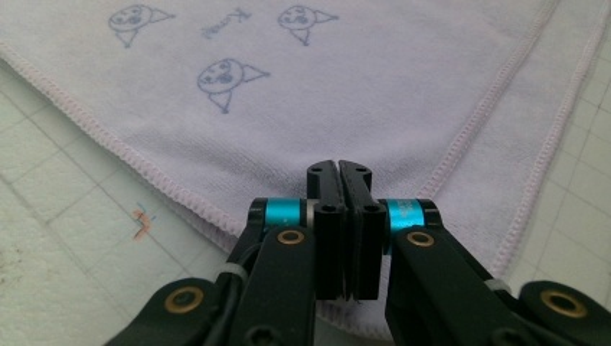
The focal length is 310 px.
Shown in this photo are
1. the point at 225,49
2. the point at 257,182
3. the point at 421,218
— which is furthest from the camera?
the point at 225,49

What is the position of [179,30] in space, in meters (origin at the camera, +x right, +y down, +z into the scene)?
(-0.062, -0.069, 0.152)

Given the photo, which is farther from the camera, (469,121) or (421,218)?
(469,121)

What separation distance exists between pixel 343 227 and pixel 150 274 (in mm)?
67

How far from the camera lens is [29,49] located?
0.131 m

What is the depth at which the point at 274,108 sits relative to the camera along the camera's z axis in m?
0.126

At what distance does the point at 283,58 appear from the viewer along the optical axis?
149 millimetres

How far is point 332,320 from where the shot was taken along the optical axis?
0.083 meters

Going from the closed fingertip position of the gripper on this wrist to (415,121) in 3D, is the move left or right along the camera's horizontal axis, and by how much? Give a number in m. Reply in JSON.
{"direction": "right", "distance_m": 0.037}

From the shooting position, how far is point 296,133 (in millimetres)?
119

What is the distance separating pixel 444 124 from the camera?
0.134 metres

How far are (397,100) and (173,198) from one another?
0.102 meters

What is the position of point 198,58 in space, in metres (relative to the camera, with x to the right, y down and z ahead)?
(-0.048, -0.052, 0.140)

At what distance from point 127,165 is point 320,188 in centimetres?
8.0

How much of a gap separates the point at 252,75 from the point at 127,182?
6.7 centimetres

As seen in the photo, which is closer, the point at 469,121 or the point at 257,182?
the point at 257,182

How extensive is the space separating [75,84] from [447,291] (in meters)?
0.144

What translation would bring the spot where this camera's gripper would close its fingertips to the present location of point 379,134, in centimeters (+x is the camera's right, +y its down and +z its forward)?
(2.0, -2.3, 1.1)

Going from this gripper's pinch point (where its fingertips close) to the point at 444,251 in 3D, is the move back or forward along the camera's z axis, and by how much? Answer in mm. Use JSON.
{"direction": "back", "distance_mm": 47}

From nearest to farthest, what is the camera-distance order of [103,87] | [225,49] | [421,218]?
[421,218] → [103,87] → [225,49]

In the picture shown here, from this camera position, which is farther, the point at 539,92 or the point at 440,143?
the point at 539,92

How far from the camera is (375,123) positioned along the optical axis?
130 mm

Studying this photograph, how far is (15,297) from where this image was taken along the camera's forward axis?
0.312ft

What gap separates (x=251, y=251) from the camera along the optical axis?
0.237ft

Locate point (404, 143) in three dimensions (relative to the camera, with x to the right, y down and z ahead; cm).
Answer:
(3.8, -1.2, 12.2)

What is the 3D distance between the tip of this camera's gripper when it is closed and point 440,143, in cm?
5.0

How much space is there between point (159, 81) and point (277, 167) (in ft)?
0.219
